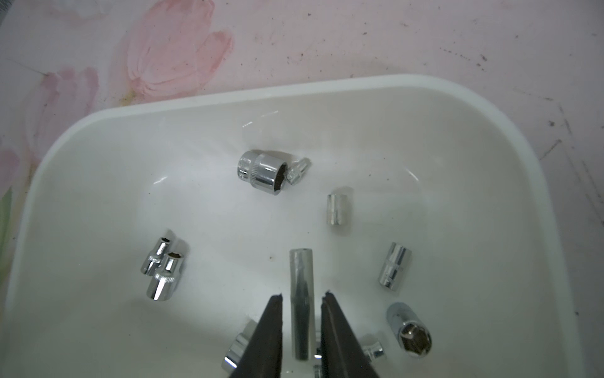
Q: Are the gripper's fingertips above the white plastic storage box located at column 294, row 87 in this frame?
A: no
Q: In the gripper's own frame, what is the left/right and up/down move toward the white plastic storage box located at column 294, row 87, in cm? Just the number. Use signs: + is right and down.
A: (-0.3, -8.2)
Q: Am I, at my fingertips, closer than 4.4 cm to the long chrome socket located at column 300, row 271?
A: yes
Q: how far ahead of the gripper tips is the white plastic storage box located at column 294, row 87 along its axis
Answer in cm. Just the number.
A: 4.5
